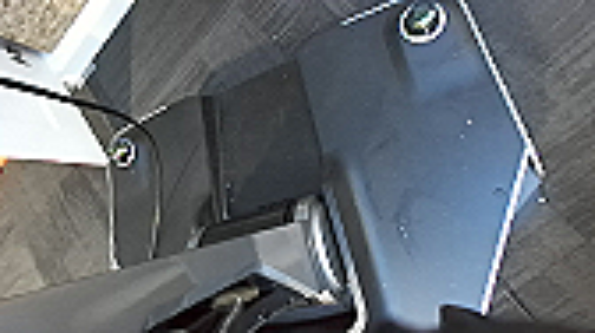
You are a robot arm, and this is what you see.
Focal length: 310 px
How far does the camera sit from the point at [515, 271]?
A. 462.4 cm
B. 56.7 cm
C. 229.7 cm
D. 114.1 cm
B.
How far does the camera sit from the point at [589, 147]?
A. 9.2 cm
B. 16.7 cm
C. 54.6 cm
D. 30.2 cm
C.
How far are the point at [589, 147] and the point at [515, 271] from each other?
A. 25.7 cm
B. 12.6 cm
A.
